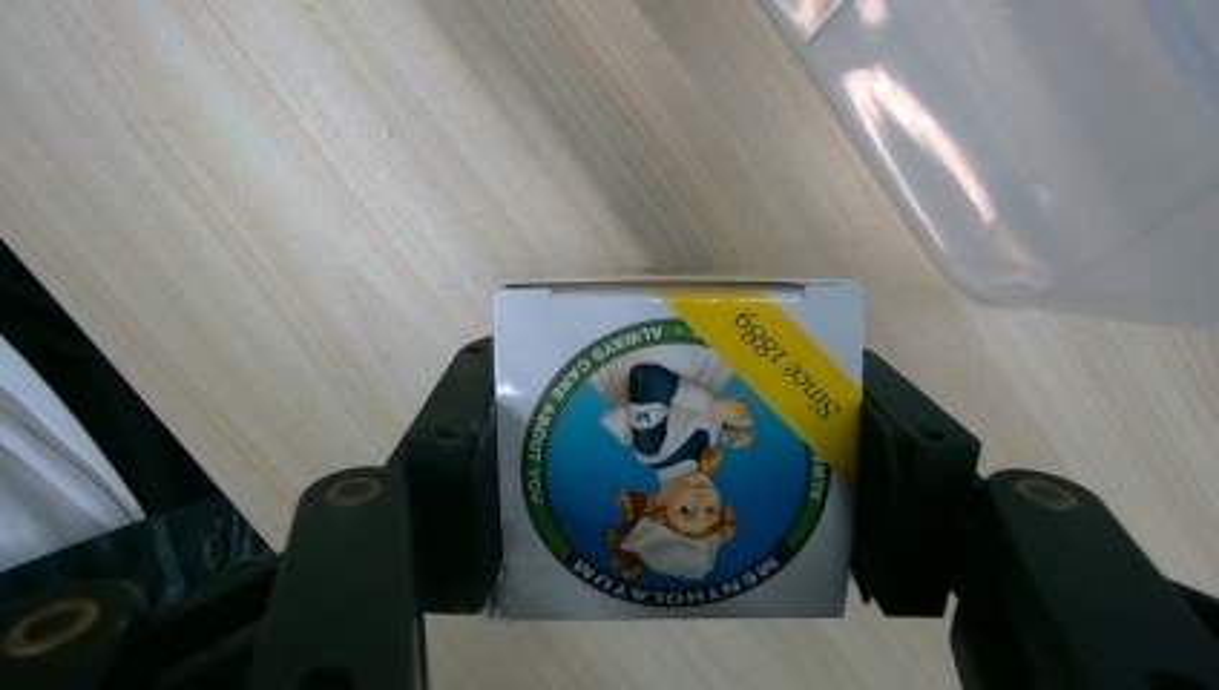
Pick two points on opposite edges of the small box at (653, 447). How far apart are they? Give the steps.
True span ≈ 4.3 cm
Opposite edges: (500, 446), (853, 449)
Span in pixels = sqrt((853 - 500)^2 + (449 - 446)^2) = 353 px
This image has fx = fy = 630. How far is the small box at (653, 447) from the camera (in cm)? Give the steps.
Depth = focal length * true span / span in pixels = 630 * 4.3 / 353 = 7.7 cm
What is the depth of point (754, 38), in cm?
15.7
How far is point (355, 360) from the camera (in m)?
0.166
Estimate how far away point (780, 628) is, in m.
0.178
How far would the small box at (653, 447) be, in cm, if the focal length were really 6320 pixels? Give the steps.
Depth = focal length * true span / span in pixels = 6320 * 4.3 / 353 = 77.0 cm
